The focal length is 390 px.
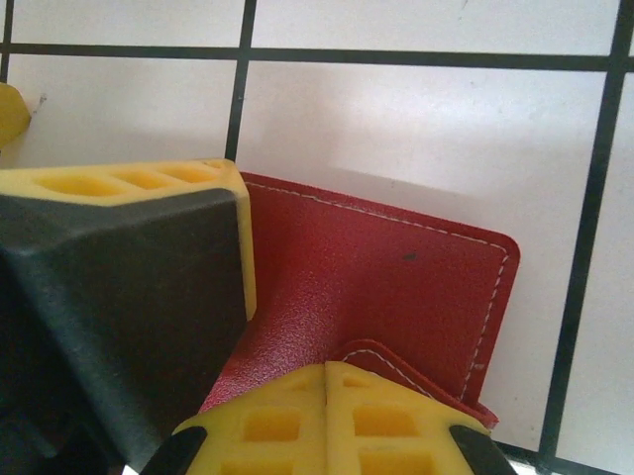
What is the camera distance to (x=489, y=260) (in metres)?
0.098

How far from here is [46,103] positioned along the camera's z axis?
142 mm

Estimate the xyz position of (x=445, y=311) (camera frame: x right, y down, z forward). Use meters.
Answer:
(0.033, 0.018, 0.100)

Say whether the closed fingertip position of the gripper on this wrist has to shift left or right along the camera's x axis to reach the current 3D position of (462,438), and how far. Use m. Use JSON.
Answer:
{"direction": "right", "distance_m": 0.020}

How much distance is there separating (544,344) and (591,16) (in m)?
0.082

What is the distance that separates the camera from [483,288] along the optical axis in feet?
0.323

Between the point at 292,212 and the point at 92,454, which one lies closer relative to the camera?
the point at 92,454

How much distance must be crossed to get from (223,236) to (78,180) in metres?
0.025

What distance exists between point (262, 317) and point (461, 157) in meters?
0.071

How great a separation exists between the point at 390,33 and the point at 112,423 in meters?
0.112

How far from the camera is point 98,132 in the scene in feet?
0.446

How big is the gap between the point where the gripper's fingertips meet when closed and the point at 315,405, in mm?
23

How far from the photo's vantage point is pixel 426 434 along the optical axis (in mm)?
61

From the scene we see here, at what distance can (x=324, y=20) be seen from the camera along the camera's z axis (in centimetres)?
11.3

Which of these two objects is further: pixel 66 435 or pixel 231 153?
pixel 231 153

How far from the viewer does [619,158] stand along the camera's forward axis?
9.3 cm

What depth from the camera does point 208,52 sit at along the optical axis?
12.4 cm

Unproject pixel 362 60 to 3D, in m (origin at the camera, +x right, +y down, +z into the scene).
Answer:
(0.013, -0.051, 0.110)

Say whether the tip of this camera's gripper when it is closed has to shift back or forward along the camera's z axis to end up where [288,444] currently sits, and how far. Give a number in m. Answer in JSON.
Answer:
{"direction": "back", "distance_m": 0.034}

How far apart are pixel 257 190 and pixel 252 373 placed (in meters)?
0.054

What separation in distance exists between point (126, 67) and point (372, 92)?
0.281ft

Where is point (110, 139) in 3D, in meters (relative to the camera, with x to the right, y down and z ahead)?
(-0.071, -0.036, 0.134)

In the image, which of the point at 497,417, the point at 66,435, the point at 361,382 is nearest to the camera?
the point at 66,435

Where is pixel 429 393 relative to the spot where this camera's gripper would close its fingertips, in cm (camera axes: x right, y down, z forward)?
(2.7, 0.4, 0.6)

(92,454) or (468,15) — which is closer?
(92,454)

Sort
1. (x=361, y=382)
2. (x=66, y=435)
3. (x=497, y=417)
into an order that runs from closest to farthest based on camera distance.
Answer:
(x=66, y=435) < (x=361, y=382) < (x=497, y=417)

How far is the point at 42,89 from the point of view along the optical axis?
143 millimetres
